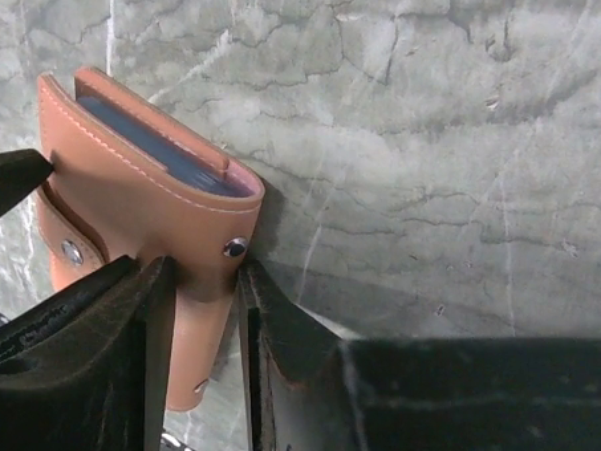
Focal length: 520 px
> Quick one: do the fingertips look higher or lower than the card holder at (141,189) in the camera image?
Lower.
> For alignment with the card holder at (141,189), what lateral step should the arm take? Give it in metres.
Left: 0.020 metres.
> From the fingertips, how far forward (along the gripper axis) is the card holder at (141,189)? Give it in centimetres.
0.8 centimetres.
